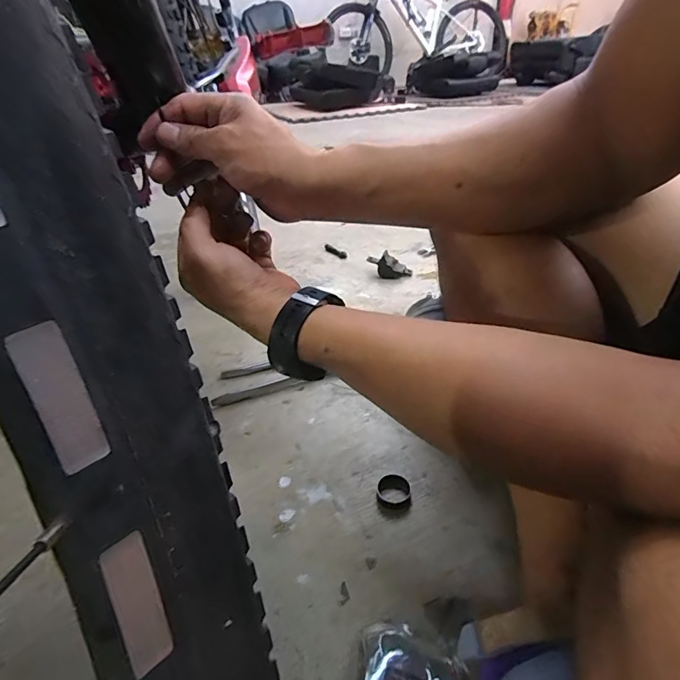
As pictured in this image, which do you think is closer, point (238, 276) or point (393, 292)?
point (238, 276)

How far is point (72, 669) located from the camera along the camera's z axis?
0.980 feet

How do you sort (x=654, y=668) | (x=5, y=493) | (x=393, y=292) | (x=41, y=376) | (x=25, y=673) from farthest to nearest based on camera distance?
(x=393, y=292) → (x=5, y=493) → (x=25, y=673) → (x=654, y=668) → (x=41, y=376)

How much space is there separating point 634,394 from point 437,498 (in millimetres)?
236

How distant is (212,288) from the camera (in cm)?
32.9

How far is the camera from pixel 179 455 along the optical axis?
0.138 m

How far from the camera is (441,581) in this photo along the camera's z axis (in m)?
0.334

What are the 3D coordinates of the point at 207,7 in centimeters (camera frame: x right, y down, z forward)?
(-20.5, -51.7, 67.2)

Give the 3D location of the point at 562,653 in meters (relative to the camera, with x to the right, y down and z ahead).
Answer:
(0.113, 0.160, 0.220)

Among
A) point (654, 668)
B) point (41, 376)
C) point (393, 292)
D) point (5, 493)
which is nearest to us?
point (41, 376)

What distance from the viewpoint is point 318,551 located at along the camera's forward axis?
1.181ft

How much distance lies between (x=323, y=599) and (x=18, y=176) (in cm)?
33.2

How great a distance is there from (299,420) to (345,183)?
26.7 centimetres

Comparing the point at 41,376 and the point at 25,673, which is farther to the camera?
the point at 25,673

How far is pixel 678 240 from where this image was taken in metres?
0.352

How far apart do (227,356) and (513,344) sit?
42.9 cm

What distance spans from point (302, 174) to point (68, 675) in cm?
39.2

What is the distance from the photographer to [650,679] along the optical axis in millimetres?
130

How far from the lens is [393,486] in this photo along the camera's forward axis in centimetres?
40.1

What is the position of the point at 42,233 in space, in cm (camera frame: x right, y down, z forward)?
(-7.4, -2.6, 10.7)

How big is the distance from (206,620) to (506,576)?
0.279 meters

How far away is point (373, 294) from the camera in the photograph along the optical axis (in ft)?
2.436

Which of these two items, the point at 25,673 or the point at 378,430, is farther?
the point at 378,430
